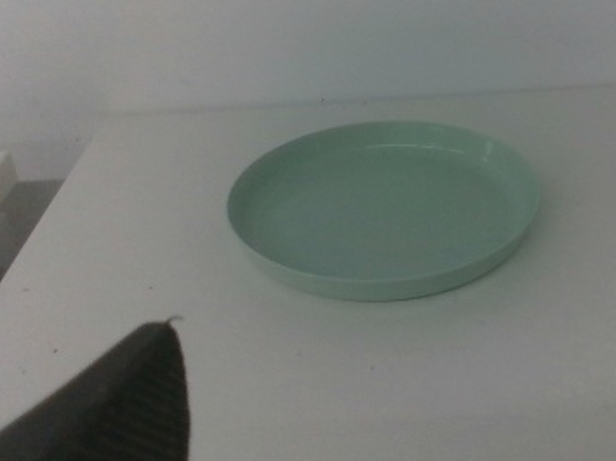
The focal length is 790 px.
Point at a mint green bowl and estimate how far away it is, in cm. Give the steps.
Location: (383, 207)
Opposite edges: (228, 211), (536, 211)
Span in pixels = 536 - 228 = 308 px
True span ≈ 17.9 cm
Distance = focal length * true span / span in pixels = 790 * 17.9 / 308 = 45.9 cm
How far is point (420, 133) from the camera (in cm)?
54.1
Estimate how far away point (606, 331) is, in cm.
38.0
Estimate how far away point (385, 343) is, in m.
0.38
